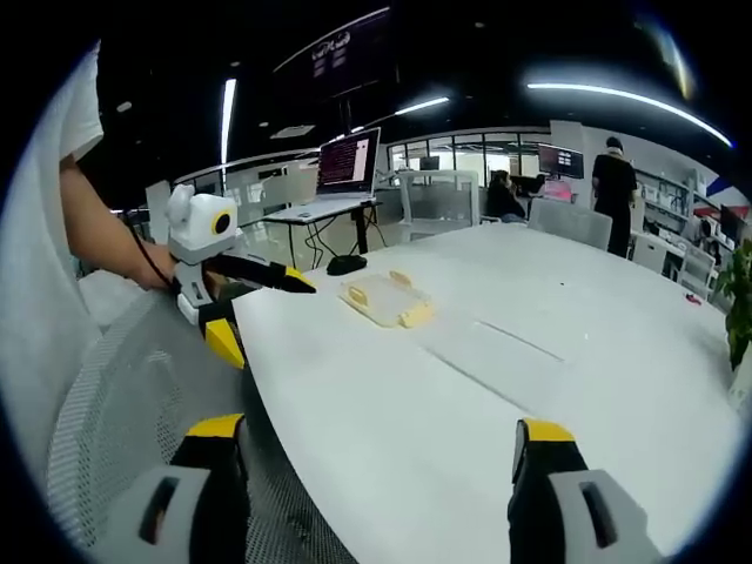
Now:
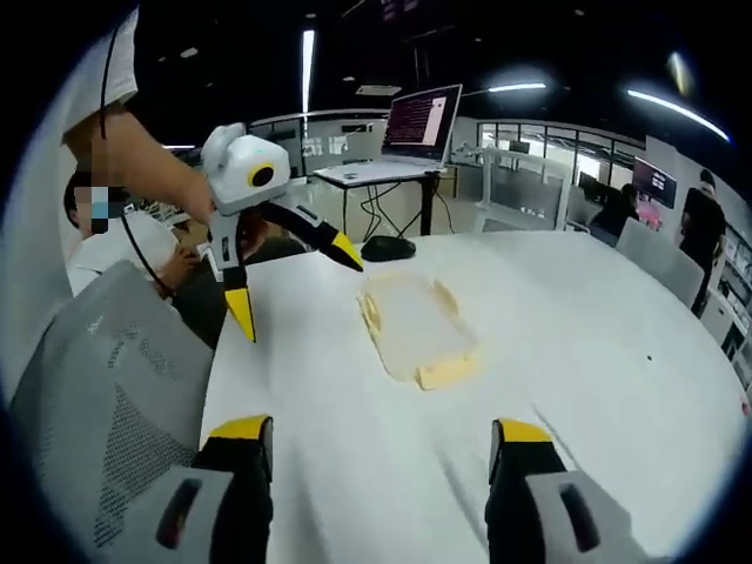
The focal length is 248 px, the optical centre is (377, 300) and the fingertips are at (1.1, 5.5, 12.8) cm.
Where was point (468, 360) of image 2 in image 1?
[427, 305]
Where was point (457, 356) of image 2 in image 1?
[420, 305]
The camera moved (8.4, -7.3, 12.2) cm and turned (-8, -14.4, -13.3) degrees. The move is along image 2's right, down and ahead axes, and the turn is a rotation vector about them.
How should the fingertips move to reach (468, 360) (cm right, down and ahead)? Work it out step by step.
Match in image 1: (427, 305)
Lens distortion: small
Corrected for the turn = (427, 305) rotated by (8, 14.4, 13.3) degrees = (498, 289)
Disparity in y = 289 − 360 = -71 px
Pixels from centre = 289 − 300 = -11 px
Depth = (focal length × move down − pixels from centre × move ahead) ÷ disparity = (248 × (-7.3) − (-11) × 12.2) ÷ (-71) = (-1810.4 − (-134.2)) ÷ (-71) = -1676.2 ÷ (-71) = 23.6 cm
Right of the camera ≈ 9.3 cm
Down from the camera ≈ 6.1 cm
From the fingertips = (right, down, depth) − fingertips = (9.3, 6.1, 23.6) − (1.1, 5.5, 12.8) = (8.2, 0.6, 10.8) cm
Between the fingers? no
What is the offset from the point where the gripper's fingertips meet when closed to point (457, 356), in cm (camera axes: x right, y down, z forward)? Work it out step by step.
Match in image 1: (420, 305)
Lens distortion: small
Corrected for the turn = (420, 305) rotated by (8, 14.4, 13.3) degrees = (490, 288)
Disparity in y = 288 − 356 = -68 px
Pixels from centre = 288 − 300 = -12 px
Depth = (focal length × move down − pixels from centre × move ahead) ÷ disparity = (248 × (-7.3) − (-12) × 12.2) ÷ (-68) = (-1810.4 − (-146.4)) ÷ (-68) = -1664 ÷ (-68) = 24.5 cm
Right of the camera ≈ 8.4 cm
Down from the camera ≈ 5.9 cm
From the fingertips = (right, down, depth) − fingertips = (8.4, 5.9, 24.5) − (1.1, 5.5, 12.8) = (7.3, 0.4, 11.7) cm
Between the fingers? no
